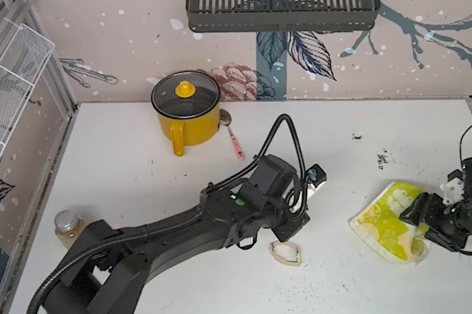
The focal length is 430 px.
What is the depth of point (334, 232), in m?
0.968
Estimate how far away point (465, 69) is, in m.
1.196
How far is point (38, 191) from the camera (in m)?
1.110
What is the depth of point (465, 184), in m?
0.759
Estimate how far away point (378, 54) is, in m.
1.167
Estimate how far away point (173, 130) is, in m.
1.027
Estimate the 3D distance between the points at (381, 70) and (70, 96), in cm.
88.1
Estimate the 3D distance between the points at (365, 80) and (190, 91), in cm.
50.0
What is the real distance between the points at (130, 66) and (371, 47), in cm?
64.9
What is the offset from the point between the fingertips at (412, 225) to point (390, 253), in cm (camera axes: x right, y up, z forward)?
-4.6, -5.8, 0.4
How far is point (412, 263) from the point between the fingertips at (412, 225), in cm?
9.0
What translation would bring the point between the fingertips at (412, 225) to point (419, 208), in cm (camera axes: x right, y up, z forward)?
-1.7, 4.9, -7.9
